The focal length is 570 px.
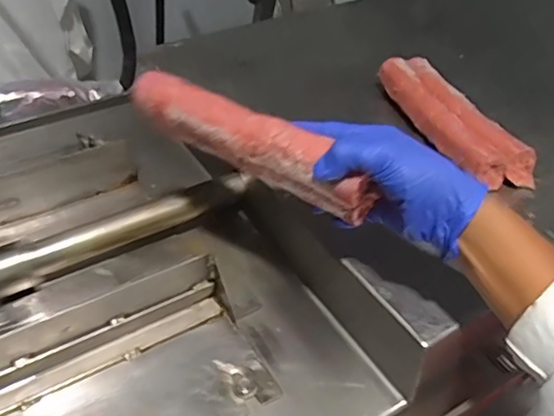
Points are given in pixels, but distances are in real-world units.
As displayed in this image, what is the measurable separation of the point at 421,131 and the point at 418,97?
0.134 ft

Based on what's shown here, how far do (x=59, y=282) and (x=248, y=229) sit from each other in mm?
210

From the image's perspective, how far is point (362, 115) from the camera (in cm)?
72.3

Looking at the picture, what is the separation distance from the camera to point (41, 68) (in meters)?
1.667

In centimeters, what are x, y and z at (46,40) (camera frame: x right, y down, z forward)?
(-65.7, -47.6, 161.1)

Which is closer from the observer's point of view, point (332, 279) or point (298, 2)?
point (332, 279)

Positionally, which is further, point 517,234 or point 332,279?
point 332,279

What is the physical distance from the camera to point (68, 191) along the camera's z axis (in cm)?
67.2

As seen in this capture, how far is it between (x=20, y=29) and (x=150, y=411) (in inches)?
54.94

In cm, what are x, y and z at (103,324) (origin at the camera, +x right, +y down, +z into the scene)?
(-15.7, 10.6, 51.4)

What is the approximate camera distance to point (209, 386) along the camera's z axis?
49.7cm

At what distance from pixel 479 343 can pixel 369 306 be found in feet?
0.503

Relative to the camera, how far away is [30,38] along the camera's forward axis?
1.581 meters

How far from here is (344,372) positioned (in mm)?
515

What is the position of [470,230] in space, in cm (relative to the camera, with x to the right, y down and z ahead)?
(13.4, 1.6, 39.2)

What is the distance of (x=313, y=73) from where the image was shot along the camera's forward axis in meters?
0.839

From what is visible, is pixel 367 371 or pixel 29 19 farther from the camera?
pixel 29 19

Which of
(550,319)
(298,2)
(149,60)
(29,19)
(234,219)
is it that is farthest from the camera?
(298,2)

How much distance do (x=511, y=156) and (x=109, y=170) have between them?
1.487ft

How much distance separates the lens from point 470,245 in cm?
39.3

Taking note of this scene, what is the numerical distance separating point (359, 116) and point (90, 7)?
5.500 ft

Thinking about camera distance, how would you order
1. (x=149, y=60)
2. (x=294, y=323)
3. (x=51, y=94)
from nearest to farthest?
(x=294, y=323), (x=149, y=60), (x=51, y=94)

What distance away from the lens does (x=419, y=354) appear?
457 millimetres
